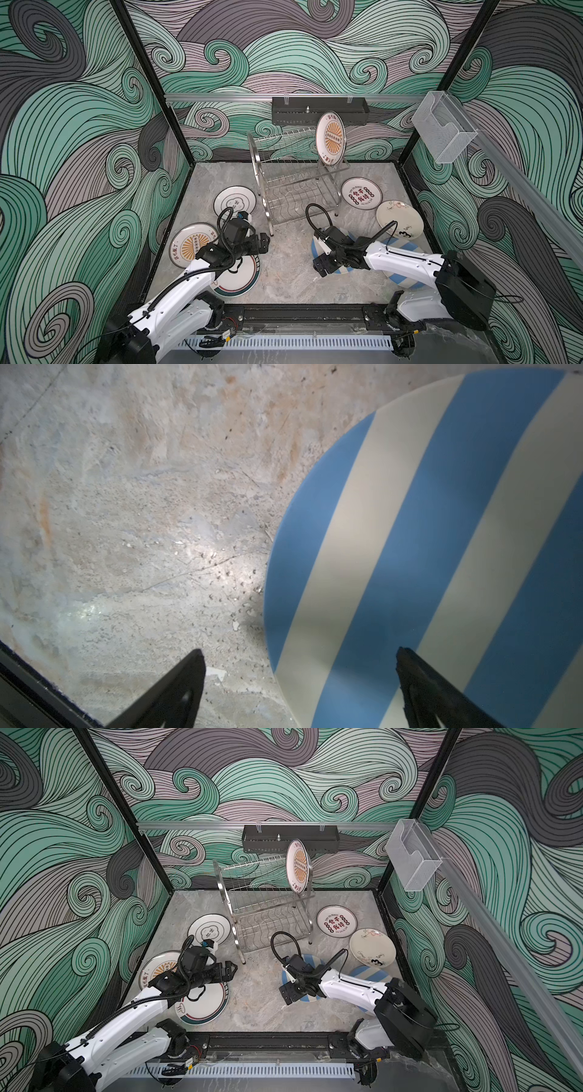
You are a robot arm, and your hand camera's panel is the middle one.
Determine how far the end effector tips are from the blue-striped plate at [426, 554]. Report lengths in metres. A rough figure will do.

0.08

